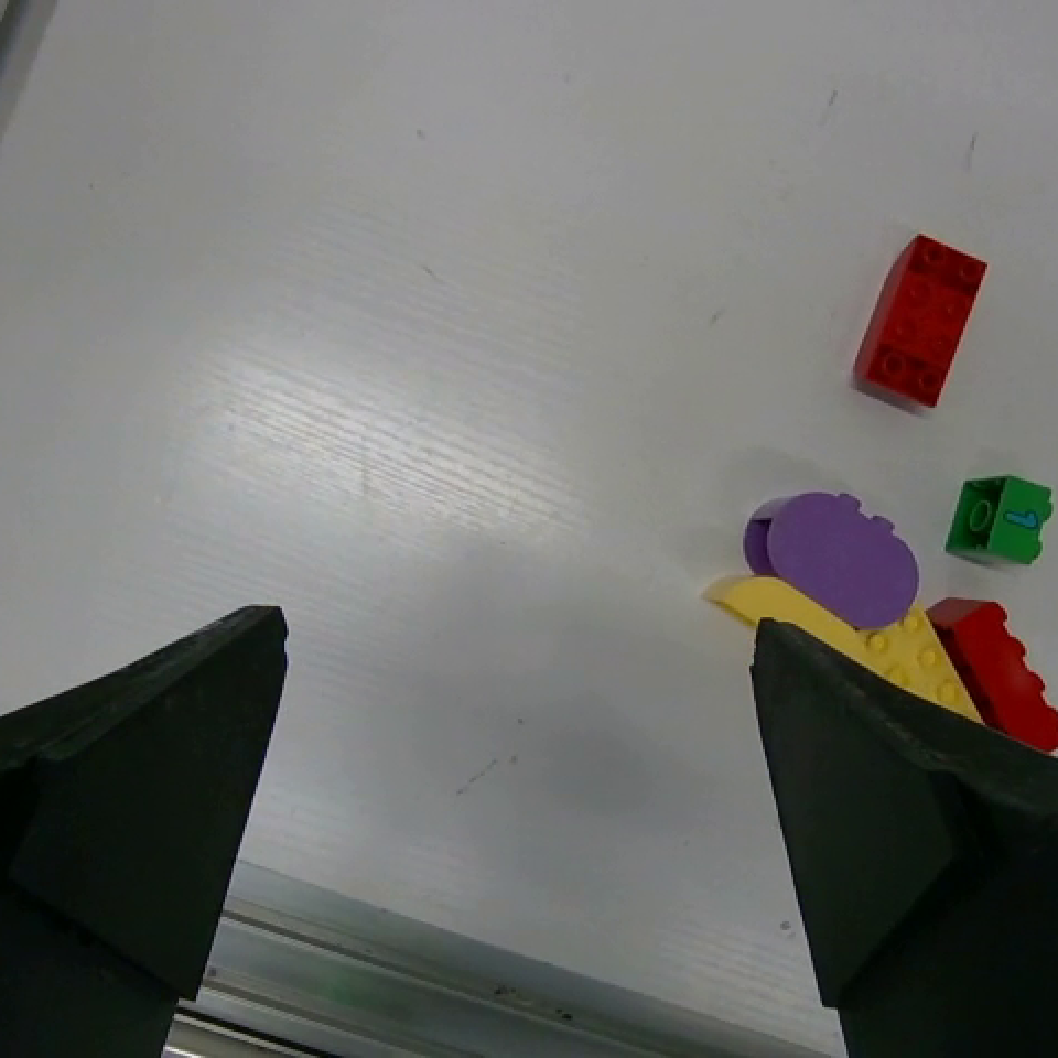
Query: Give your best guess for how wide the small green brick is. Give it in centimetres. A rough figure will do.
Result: 3
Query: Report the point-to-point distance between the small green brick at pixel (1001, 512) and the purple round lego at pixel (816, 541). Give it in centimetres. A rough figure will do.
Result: 8
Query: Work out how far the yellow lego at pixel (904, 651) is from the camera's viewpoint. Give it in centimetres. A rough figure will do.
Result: 34
